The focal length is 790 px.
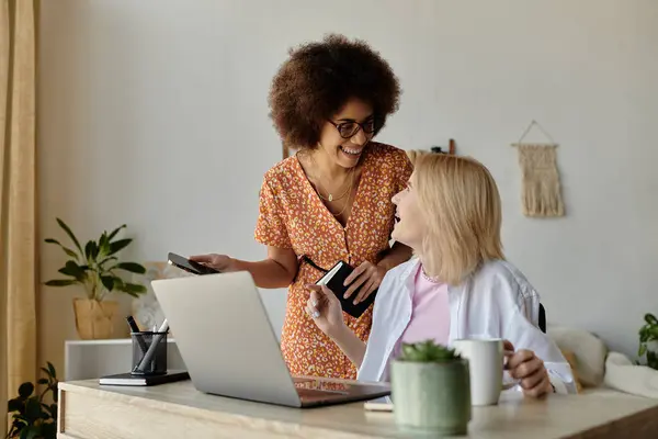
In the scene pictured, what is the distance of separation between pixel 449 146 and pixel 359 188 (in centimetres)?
178

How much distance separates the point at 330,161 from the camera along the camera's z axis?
2.13m

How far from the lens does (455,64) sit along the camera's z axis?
151 inches

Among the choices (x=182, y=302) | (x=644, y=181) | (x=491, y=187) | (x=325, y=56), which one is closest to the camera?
(x=182, y=302)

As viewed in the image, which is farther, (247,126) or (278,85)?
(247,126)

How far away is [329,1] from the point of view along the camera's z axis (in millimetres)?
4059

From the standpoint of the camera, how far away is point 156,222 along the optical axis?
3.92 metres

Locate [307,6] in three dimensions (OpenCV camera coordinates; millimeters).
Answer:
(-110, -1098, 4074)

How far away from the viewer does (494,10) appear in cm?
375

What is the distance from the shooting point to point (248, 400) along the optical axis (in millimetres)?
1106

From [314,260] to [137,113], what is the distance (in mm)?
2146

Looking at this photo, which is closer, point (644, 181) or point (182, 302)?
point (182, 302)

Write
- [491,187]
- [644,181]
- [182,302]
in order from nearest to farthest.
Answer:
[182,302] < [491,187] < [644,181]

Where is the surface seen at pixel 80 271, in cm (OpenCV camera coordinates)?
(-112, 24, 358)

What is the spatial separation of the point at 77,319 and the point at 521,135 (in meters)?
2.21

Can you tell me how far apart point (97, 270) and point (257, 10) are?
155 cm

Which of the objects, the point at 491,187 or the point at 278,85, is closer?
the point at 491,187

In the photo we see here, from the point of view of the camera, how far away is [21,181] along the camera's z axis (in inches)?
141

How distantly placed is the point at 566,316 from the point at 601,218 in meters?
0.46

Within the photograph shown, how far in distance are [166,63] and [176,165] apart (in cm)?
52

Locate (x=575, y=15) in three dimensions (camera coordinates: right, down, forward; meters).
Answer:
(1.11, -0.92, 3.58)

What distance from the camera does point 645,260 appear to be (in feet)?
11.2

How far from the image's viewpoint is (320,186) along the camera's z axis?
7.06 ft
